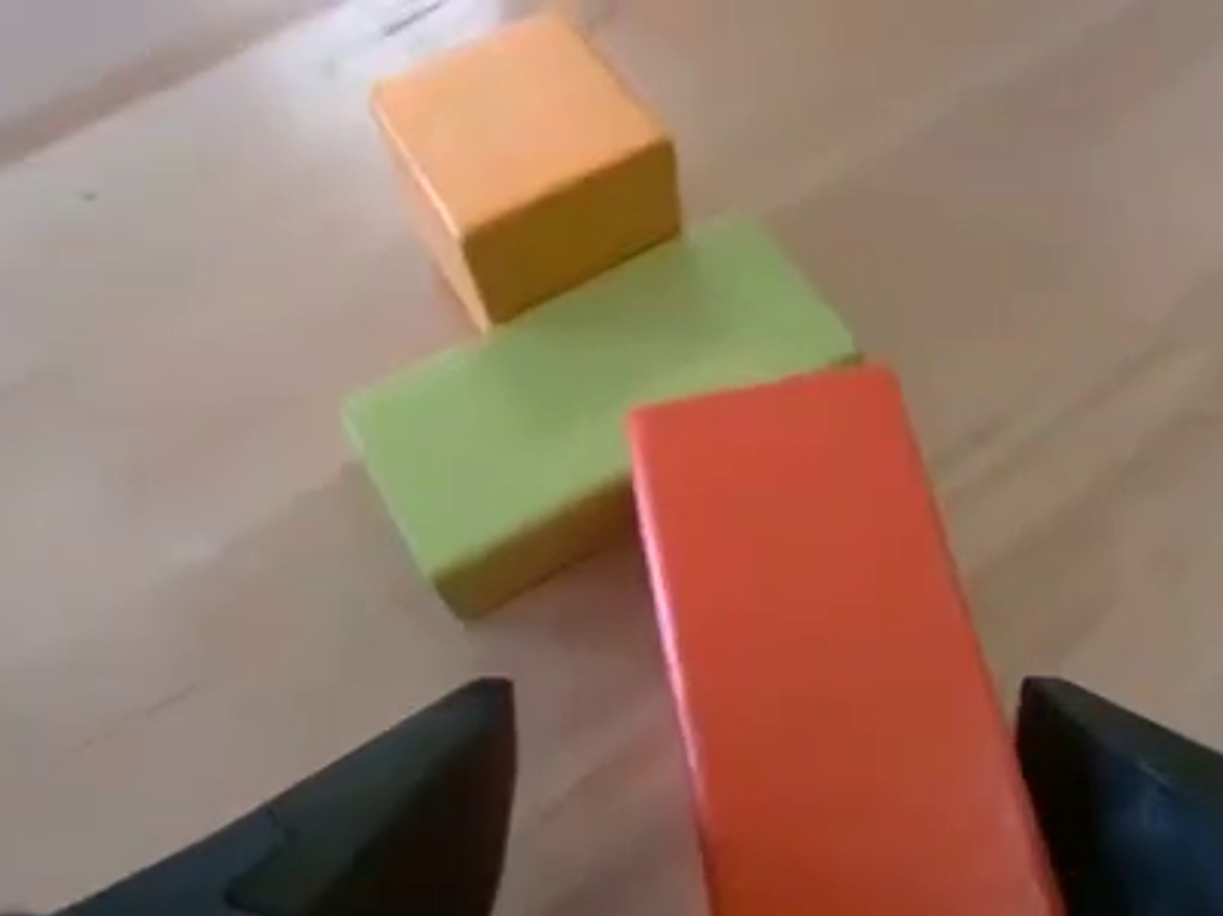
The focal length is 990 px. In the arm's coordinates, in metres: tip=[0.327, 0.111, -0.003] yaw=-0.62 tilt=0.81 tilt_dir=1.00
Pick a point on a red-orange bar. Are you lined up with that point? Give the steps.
Red-orange bar: pixel (841, 677)
Spot straight below the gripper: (779, 728)
Offset right in the image ≈ 0.006 m
Offset up in the image ≈ 0.000 m
Image right, in the arm's axes = (cos(yaw), sin(yaw)) = (cos(-0.62), sin(-0.62)) = (0.814, -0.581)
Image up, in the arm's axes = (-sin(yaw), cos(yaw)) = (0.581, 0.814)
Move = offset right · image right + offset up · image up = 0.006 · (0.814, -0.581) + 0.000 · (0.581, 0.814) = (0.005, -0.003) m
Target = tip + move = (0.327, 0.111) + (0.005, -0.003) = (0.332, 0.108) m
Length of the move = √(0.005² + (-0.003)²) = 0.006 m
Lined up (within 0.02 m)? 0.006 < 0.02, so yes
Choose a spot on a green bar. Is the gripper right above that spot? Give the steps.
Green bar: pixel (546, 412)
Spot straight below the gripper: (779, 728)
Offset right in the image ≈ -0.028 m
Offset up in the image ≈ 0.041 m
Image right, in the arm's axes = (cos(yaw), sin(yaw)) = (cos(-0.62), sin(-0.62)) = (0.814, -0.581)
Image up, in the arm's axes = (-sin(yaw), cos(yaw)) = (0.581, 0.814)
Move = offset right · image right + offset up · image up = -0.028 · (0.814, -0.581) + 0.041 · (0.581, 0.814) = (0.001, 0.050) m
Target = tip + move = (0.327, 0.111) + (0.001, 0.050) = (0.328, 0.161) m
Length of the move = √(0.001² + 0.050²) = 0.050 m
Lined up (within 0.02 m)? 0.050 ≥ 0.02, so no
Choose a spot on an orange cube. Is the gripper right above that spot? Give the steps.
Orange cube: pixel (524, 153)
Spot straight below the gripper: (779, 728)
Offset right in the image ≈ -0.030 m
Offset up in the image ≈ 0.070 m
Image right, in the arm's axes = (cos(yaw), sin(yaw)) = (cos(-0.62), sin(-0.62)) = (0.814, -0.581)
Image up, in the arm's axes = (-sin(yaw), cos(yaw)) = (0.581, 0.814)
Move = offset right · image right + offset up · image up = -0.030 · (0.814, -0.581) + 0.070 · (0.581, 0.814) = (0.016, 0.074) m
Target = tip + move = (0.327, 0.111) + (0.016, 0.074) = (0.343, 0.185) m
Length of the move = √(0.016² + 0.074²) = 0.076 m
Lined up (within 0.02 m)? 0.076 ≥ 0.02, so no
